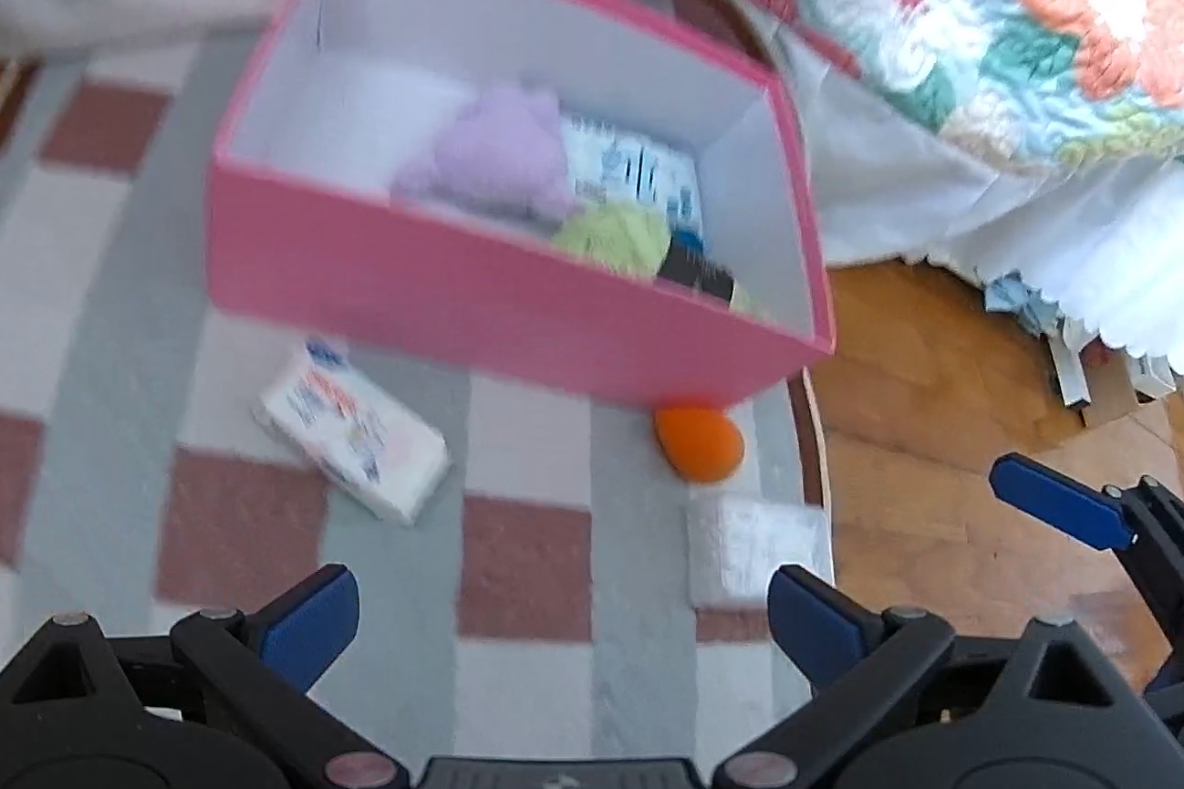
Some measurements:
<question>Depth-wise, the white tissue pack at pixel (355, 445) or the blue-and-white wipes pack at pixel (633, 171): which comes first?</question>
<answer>the white tissue pack</answer>
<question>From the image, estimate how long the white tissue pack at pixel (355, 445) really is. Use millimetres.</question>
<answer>85 mm</answer>
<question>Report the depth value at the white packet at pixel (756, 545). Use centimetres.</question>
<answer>34.8 cm</answer>
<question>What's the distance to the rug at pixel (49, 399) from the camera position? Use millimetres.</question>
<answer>240 mm</answer>
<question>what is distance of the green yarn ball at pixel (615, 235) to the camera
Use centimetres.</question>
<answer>32.5 cm</answer>
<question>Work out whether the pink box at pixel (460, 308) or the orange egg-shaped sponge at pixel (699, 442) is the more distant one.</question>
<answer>the orange egg-shaped sponge</answer>
